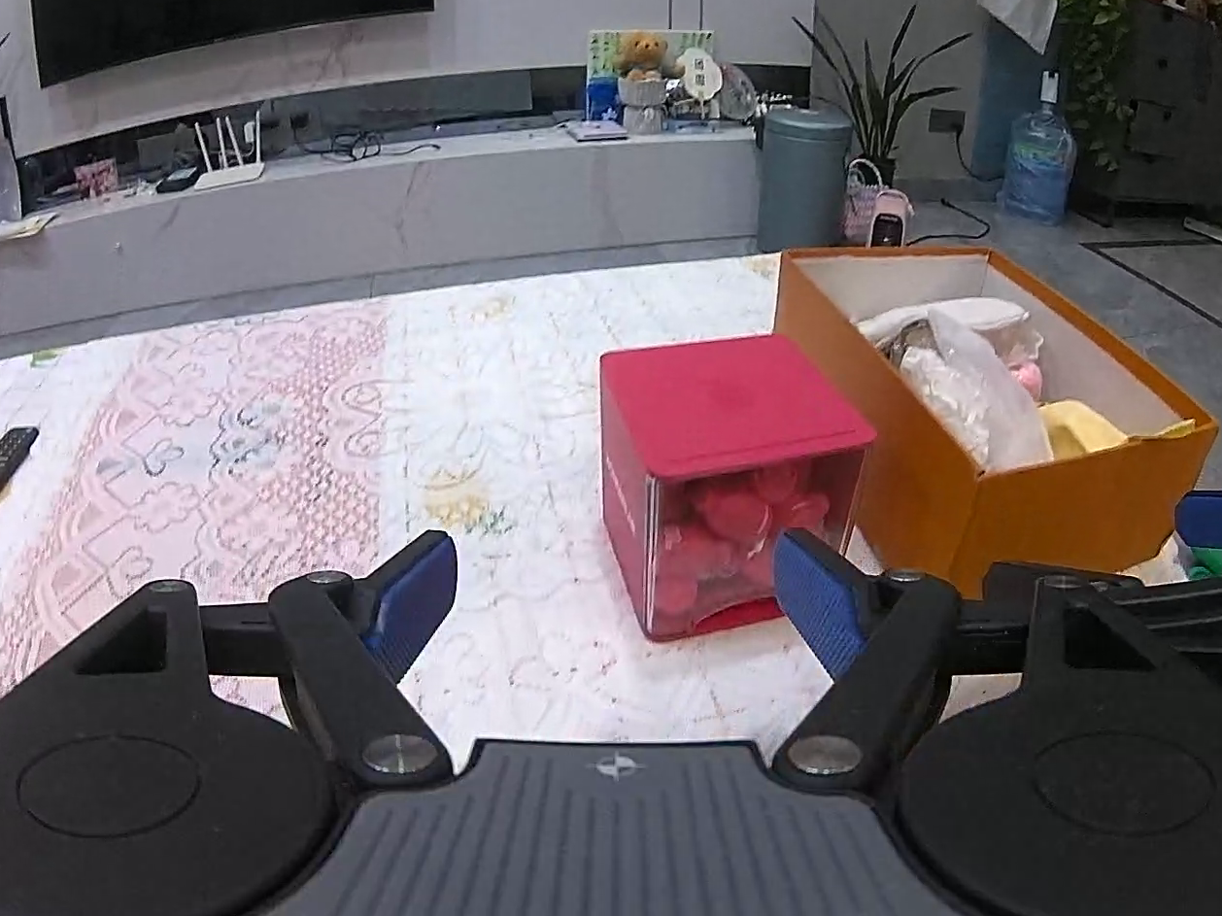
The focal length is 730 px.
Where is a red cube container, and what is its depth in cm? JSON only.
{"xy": [729, 442], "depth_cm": 32.7}
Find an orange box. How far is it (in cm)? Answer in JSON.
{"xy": [944, 517], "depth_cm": 34.3}
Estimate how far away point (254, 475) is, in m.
0.480
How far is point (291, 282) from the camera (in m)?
1.783
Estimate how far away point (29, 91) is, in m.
1.493
